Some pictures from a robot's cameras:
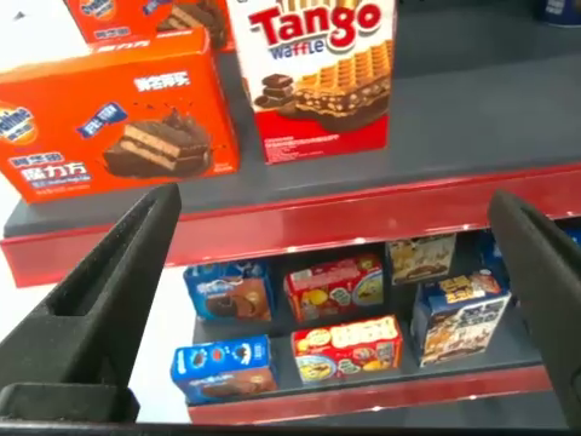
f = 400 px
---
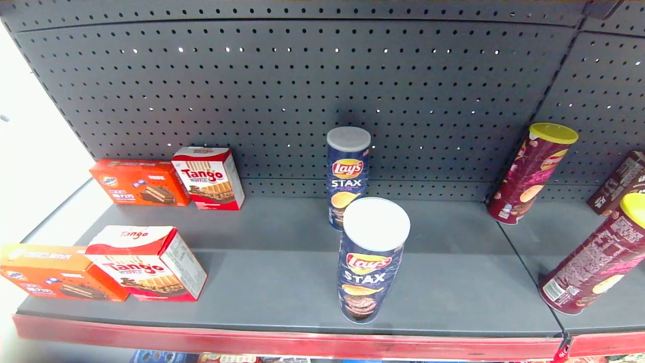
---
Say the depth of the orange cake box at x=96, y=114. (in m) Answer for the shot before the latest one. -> 0.249 m.
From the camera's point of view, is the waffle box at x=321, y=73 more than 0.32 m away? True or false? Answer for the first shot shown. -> False
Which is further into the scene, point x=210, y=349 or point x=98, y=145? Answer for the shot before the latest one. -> The more distant is point x=210, y=349.
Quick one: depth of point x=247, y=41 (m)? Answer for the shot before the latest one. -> Its depth is about 0.226 m.
